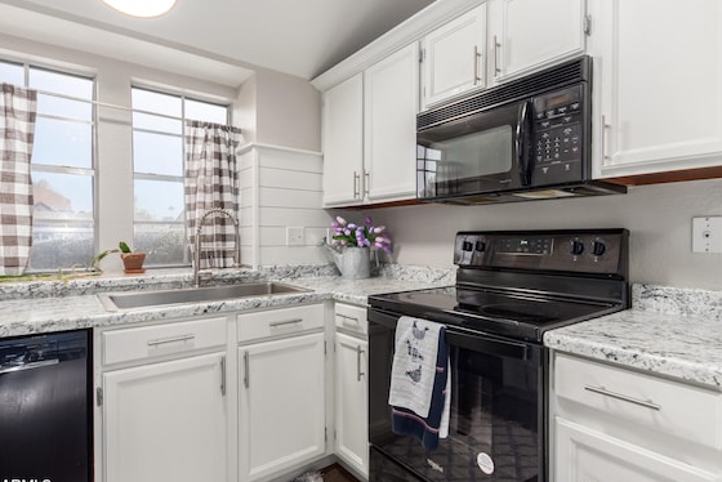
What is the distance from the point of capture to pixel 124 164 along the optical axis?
2395 mm

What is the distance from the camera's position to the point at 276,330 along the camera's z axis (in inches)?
75.5

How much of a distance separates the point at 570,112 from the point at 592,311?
70cm

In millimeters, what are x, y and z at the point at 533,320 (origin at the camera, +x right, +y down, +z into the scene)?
(541, 248, 1268)

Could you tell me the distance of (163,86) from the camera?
2543 mm

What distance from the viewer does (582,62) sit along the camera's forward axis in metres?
1.32

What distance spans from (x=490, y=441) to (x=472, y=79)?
1406 mm

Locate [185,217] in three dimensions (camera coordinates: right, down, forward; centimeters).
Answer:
(-111, -15, 263)

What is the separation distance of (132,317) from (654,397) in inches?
65.6

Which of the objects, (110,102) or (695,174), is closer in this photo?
(695,174)

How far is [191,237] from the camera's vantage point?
8.40 feet

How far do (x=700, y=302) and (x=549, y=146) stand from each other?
0.73 metres

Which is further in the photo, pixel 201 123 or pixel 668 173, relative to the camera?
pixel 201 123

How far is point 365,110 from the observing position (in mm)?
2351

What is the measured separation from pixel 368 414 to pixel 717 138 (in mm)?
1601

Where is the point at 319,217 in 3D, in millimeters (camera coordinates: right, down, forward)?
(-281, -163, 2774)

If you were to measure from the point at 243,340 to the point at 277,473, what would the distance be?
0.67 metres

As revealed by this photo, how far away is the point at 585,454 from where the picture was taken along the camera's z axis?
3.60ft

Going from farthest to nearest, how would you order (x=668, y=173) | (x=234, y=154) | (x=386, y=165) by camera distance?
1. (x=234, y=154)
2. (x=386, y=165)
3. (x=668, y=173)

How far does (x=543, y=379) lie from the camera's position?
3.81ft

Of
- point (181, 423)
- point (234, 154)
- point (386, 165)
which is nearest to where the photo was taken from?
point (181, 423)

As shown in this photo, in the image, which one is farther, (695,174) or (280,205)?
(280,205)

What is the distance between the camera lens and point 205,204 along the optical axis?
2588mm
